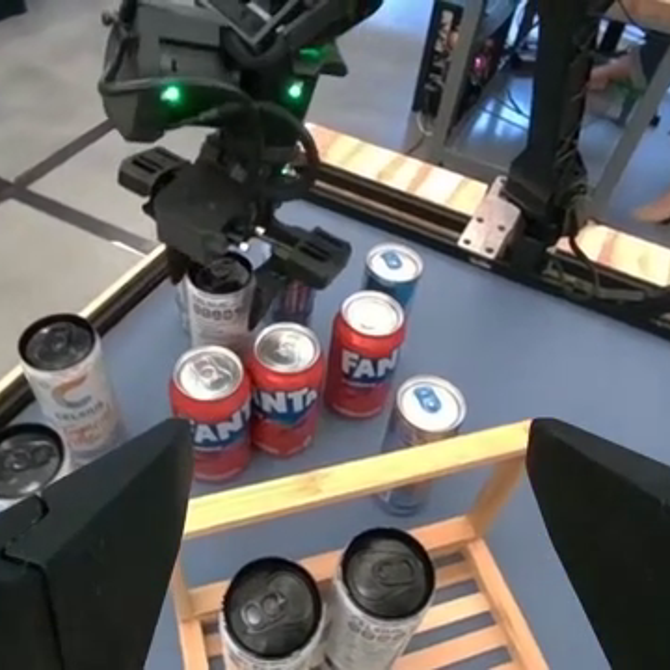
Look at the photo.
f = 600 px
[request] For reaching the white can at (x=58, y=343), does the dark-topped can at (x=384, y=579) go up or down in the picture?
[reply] up
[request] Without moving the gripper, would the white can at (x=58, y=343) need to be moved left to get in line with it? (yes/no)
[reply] no
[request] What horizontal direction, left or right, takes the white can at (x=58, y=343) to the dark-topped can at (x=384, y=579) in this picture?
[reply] right
